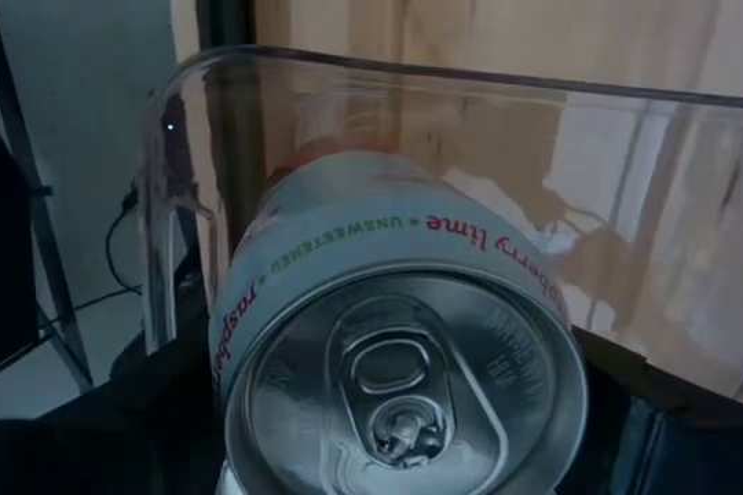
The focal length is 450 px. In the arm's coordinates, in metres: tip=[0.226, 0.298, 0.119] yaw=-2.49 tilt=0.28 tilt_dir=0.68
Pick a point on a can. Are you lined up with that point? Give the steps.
Can: pixel (399, 373)
Spot straight below the gripper: (366, 330)
Gap right in the image ≈ 0.011 m
Gap up in the image ≈ 0.011 m, ignoring height (the point only appears below the landing spot because of the viewpoint)
Image right, in the arm's axes = (cos(yaw), sin(yaw)) = (cos(-2.49), sin(-2.49)) = (-0.795, -0.606)
Image up, in the arm's axes = (-sin(yaw), cos(yaw)) = (0.606, -0.795)
Move = gap right × image right + gap up × image up = 0.011 × (-0.795, -0.606) + 0.011 × (0.606, -0.795) = (-0.002, -0.015) m
New position = tip + move = (0.226, 0.298) + (-0.002, -0.015) = (0.224, 0.283) m
Length of the move = √((-0.002)² + (-0.015)²) = 0.015 m
Lined up (within 0.02 m)? 0.015 < 0.02, so yes
